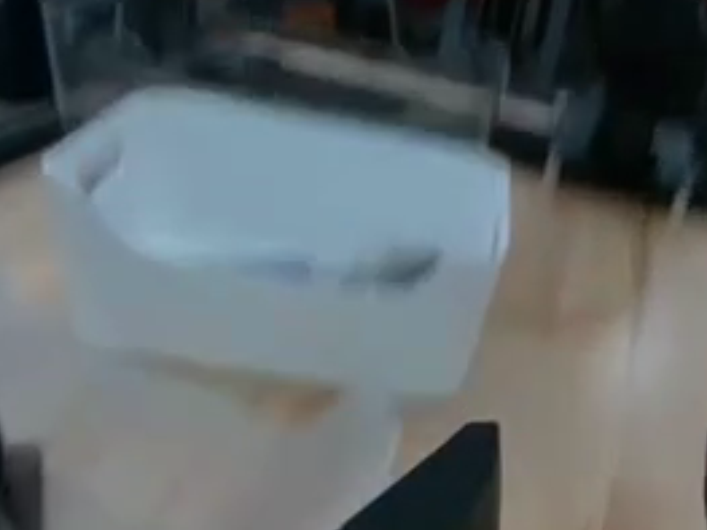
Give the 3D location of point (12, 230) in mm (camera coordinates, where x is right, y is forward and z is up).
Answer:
(-174, 502, 17)

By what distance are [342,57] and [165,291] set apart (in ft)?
1.552

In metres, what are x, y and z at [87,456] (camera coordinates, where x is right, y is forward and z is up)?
(-0.097, 0.348, -0.072)

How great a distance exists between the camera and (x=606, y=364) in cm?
44.5

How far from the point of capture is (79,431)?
0.361 meters

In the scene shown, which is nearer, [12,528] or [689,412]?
[12,528]

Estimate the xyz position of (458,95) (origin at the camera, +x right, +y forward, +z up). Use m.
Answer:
(0.090, 0.745, 0.143)

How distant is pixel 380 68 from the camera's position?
78.7 centimetres

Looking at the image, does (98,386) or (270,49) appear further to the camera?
(270,49)

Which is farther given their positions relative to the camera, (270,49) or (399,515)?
(270,49)

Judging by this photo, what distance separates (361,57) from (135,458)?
53.8cm

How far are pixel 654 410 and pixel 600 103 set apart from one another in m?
0.340

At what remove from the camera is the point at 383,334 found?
14.77 inches

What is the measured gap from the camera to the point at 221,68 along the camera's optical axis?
77.4 cm

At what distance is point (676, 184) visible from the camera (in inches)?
26.15

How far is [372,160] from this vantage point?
18.78 inches

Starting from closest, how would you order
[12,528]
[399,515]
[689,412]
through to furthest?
[399,515], [12,528], [689,412]

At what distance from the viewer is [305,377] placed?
0.394 meters

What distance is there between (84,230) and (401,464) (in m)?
0.158

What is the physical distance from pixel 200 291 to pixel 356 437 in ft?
0.289

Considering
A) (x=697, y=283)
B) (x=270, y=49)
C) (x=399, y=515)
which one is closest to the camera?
(x=399, y=515)

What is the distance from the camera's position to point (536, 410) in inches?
15.81

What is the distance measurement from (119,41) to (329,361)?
1.235ft
